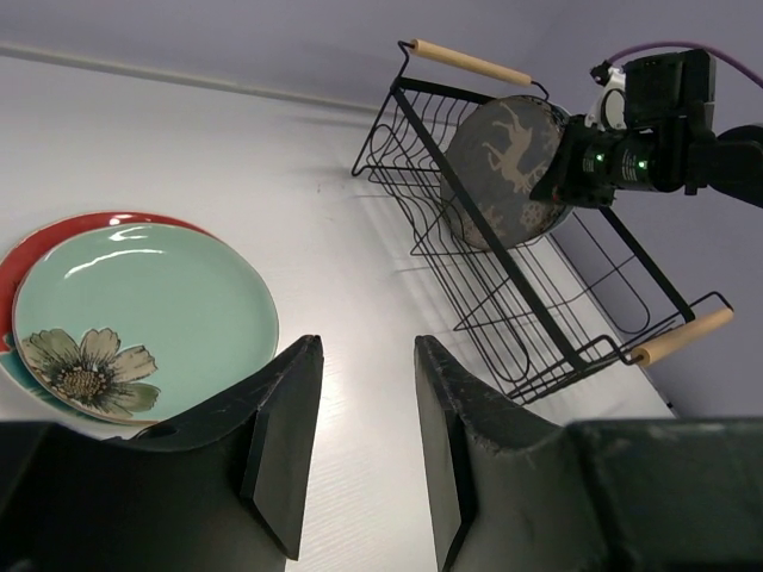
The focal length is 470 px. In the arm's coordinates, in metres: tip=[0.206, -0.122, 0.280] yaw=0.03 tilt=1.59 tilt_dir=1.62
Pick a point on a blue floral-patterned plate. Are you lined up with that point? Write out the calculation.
Blue floral-patterned plate: pixel (141, 318)
Spot straight below the gripper: (201, 532)
Offset right in the picture ~ -0.089 m
Offset up in the picture ~ 0.148 m
Picture right, in the arm's axes = (cos(yaw), sin(yaw)) = (cos(0.03), sin(0.03)) = (1.000, 0.030)
Picture up, in the arm's axes = (-sin(yaw), cos(yaw)) = (-0.030, 1.000)
Move = offset right * picture right + offset up * picture up = -0.089 * (1.000, 0.030) + 0.148 * (-0.030, 1.000) = (-0.093, 0.145) m
New position = tip + move = (0.206, -0.122) + (-0.093, 0.145) = (0.113, 0.023) m
Distance to move = sqrt((-0.093)**2 + 0.145**2) = 0.172 m
Lined up (within 0.02 m)? 0.172 >= 0.02, so no
